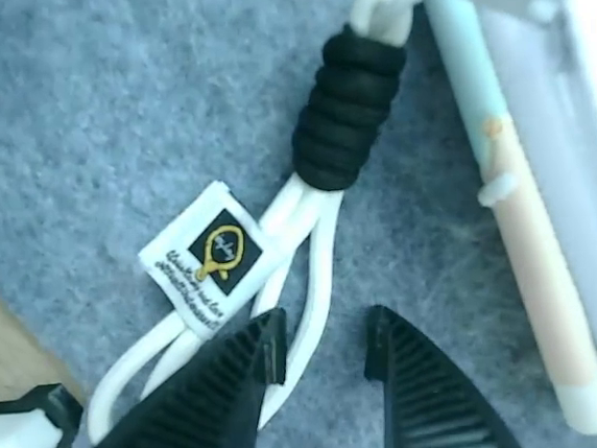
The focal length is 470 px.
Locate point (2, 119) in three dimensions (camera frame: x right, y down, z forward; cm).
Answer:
(-7.4, -2.6, 12.1)

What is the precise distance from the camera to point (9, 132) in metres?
0.122

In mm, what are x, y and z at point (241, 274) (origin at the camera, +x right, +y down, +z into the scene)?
(-14, 12, 117)

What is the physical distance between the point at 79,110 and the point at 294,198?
0.188 feet

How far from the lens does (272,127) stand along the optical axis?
0.377ft

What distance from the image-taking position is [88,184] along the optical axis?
122 mm

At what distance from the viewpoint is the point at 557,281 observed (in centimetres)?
10.6

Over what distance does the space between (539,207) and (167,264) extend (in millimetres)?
89

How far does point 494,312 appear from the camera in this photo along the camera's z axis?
117 mm

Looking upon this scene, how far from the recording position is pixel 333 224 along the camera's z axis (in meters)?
0.116

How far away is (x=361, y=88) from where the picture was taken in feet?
0.315

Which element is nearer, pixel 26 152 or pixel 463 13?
pixel 463 13

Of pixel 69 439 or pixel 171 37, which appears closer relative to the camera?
pixel 171 37

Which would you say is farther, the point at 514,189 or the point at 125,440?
the point at 514,189

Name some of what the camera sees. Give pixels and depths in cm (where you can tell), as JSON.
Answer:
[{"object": "black wrap", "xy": [349, 102], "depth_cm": 9.8}, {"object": "white tag", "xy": [205, 253], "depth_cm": 11.8}, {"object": "coiled white cable", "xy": [323, 246]}]

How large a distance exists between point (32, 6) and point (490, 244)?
124mm

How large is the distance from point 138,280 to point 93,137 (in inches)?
1.48

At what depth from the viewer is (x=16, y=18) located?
117mm
